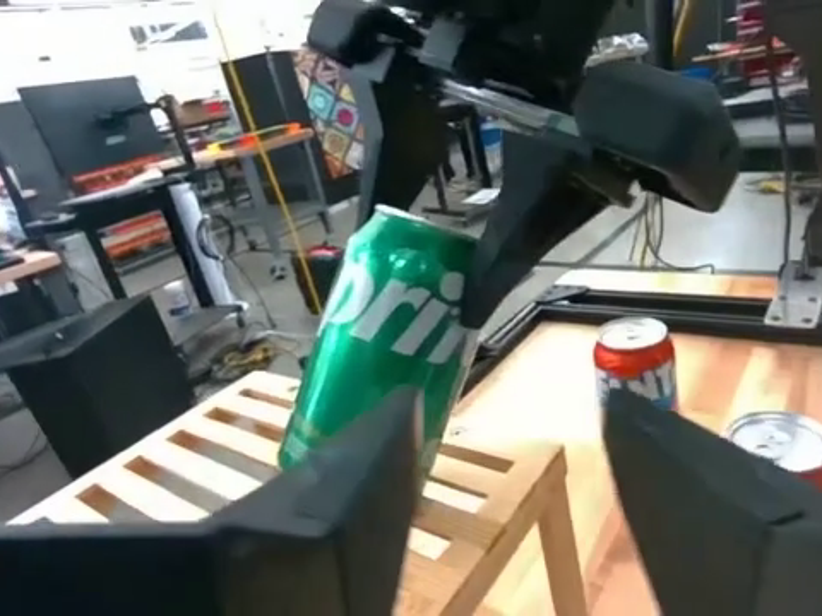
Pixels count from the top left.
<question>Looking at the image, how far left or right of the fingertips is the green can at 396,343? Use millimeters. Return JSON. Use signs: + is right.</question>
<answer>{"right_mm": -36}</answer>
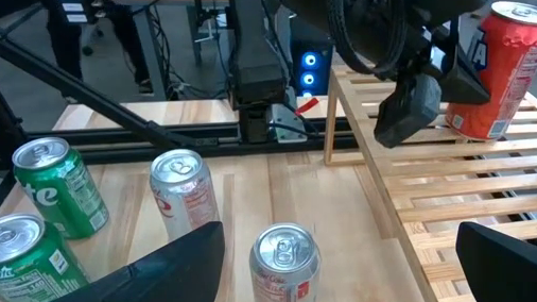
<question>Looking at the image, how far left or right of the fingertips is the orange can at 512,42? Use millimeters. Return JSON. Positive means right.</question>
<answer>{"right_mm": 158}</answer>
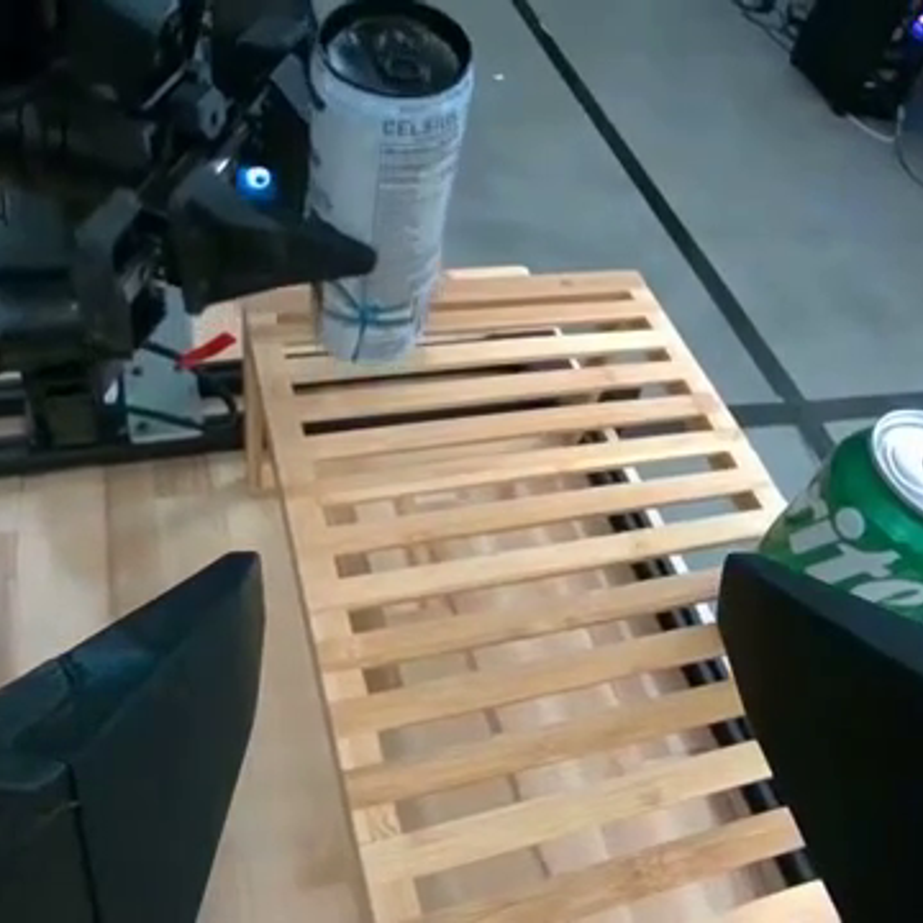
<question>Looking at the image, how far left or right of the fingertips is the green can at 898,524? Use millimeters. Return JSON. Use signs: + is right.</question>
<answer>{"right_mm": 144}</answer>
